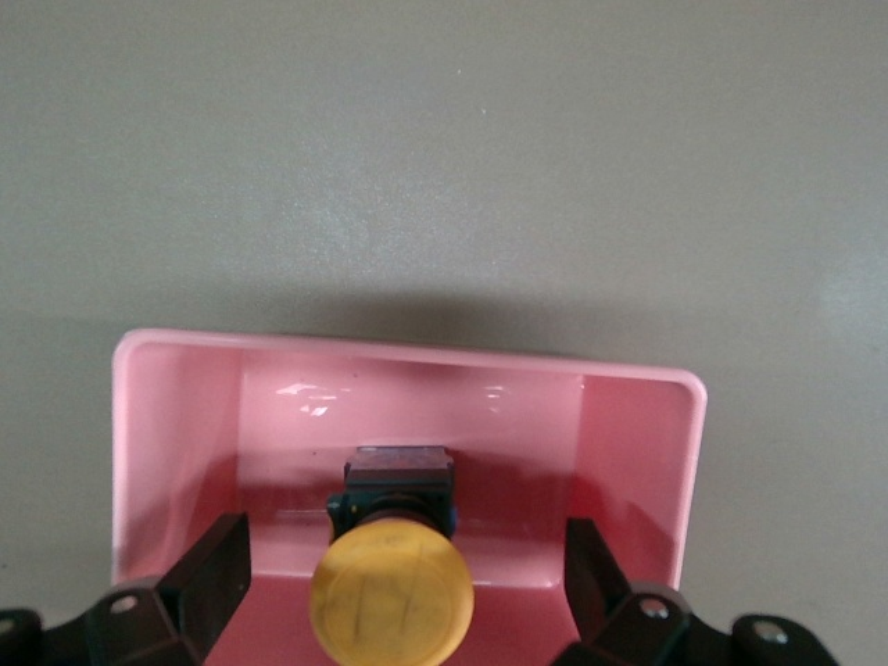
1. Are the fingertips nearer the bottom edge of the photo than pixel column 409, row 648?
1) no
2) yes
1
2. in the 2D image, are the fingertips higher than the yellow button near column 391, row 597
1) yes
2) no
1
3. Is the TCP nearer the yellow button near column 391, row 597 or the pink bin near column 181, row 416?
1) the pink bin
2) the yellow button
2
